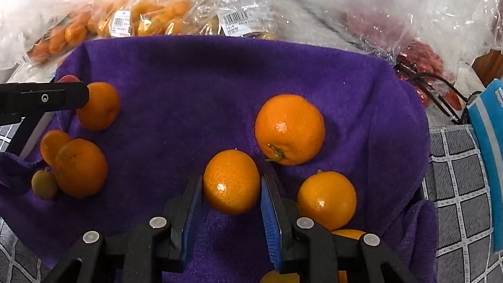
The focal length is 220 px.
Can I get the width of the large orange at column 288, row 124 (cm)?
about 4.1 cm
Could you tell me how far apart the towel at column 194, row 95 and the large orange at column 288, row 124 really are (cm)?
about 9.4 cm
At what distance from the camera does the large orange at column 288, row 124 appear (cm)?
about 11.9 cm
